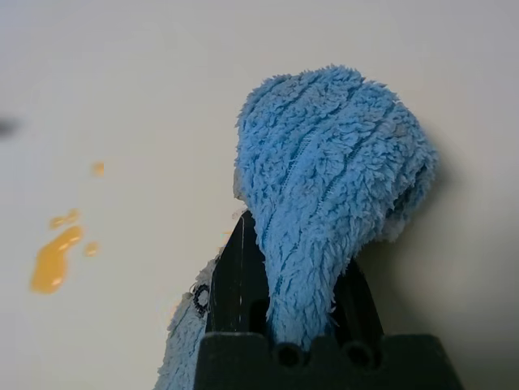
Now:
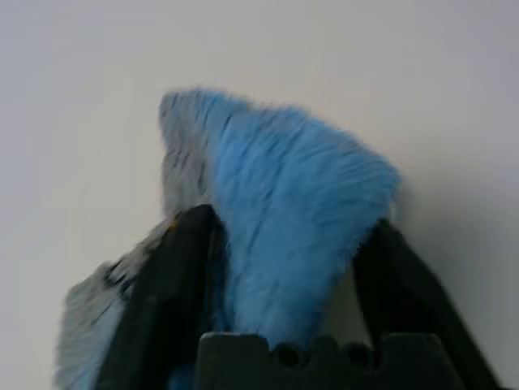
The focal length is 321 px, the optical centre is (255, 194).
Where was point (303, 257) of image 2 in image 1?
moved
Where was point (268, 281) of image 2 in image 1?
moved
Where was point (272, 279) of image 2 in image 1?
moved
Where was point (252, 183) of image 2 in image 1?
moved
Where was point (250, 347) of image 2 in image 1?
on the gripper
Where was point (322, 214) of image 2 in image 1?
moved
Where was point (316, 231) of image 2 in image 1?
moved
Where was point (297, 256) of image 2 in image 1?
moved
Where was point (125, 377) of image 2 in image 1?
on the gripper
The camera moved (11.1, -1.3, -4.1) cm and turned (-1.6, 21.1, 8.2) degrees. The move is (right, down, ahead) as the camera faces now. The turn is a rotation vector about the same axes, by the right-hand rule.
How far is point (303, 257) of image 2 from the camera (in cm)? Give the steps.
Match in image 1: it moved, so can't triangulate
Estimated depth ≈ 8.9 cm
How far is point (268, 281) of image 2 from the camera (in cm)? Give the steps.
Match in image 1: it moved, so can't triangulate
Estimated depth ≈ 9.0 cm
